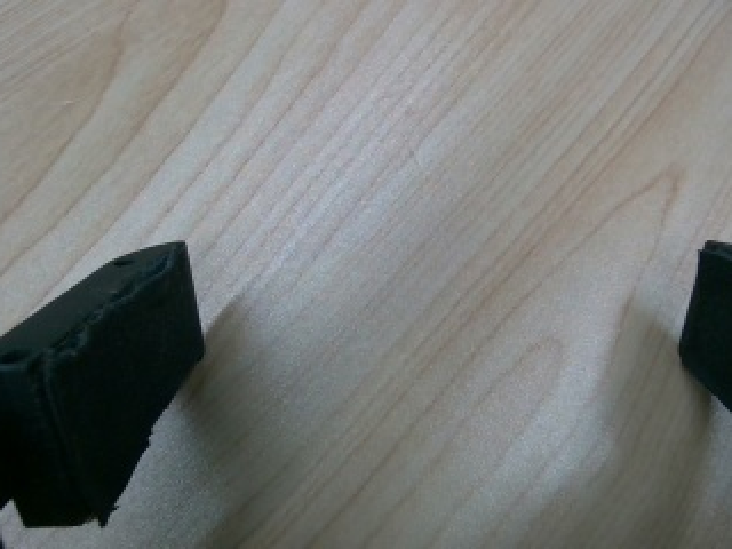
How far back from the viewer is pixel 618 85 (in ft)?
0.379

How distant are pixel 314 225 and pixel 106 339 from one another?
5.1cm

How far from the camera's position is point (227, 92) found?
4.80 inches

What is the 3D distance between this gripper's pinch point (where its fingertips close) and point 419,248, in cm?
1.3

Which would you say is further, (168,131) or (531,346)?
(168,131)

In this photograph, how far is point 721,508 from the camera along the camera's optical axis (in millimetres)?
82

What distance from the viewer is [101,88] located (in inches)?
4.92

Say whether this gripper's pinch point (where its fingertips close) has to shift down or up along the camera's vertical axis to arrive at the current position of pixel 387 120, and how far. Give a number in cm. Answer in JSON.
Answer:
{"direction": "up", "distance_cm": 3.8}

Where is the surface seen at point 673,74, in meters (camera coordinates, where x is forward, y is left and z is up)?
(0.116, -0.076, 0.049)

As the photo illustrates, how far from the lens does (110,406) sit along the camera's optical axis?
65 millimetres

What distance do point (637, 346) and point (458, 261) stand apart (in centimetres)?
3.9

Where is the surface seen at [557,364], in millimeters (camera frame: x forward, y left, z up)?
(93, -37, -17)

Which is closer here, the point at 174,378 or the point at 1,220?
the point at 174,378

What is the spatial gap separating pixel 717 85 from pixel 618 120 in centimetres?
2.8

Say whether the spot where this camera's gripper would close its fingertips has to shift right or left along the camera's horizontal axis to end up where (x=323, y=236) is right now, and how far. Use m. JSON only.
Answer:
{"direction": "left", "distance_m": 0.027}

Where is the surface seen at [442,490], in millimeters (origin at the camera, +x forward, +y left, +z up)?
(86, -14, -38)

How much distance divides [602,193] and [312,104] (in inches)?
2.75

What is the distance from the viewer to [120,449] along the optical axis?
6.7cm

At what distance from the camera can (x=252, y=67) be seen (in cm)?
12.4

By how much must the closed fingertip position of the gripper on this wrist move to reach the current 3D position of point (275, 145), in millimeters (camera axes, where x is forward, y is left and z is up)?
(5, 39, 32)

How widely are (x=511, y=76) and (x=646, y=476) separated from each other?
0.303ft

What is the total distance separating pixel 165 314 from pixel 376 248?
0.043 m

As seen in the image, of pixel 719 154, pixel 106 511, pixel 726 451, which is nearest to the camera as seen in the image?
pixel 106 511

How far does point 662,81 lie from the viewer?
0.115 m

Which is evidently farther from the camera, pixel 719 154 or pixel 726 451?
pixel 719 154

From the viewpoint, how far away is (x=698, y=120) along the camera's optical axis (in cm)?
11.1

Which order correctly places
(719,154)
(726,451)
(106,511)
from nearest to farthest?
(106,511)
(726,451)
(719,154)
